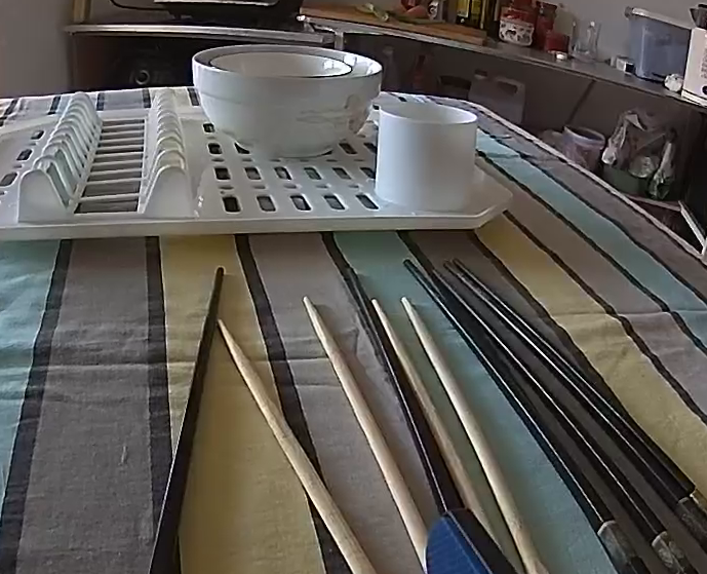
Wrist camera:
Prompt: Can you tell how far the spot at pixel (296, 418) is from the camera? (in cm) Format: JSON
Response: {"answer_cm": 24.2}

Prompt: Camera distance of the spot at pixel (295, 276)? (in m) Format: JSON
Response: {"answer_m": 0.341}

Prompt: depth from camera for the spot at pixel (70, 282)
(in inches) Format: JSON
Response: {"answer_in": 12.1}

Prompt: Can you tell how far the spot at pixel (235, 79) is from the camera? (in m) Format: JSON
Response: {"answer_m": 0.444}

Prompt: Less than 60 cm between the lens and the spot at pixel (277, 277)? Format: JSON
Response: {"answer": true}

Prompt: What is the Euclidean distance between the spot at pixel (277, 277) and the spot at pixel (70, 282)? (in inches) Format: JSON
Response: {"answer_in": 4.4}

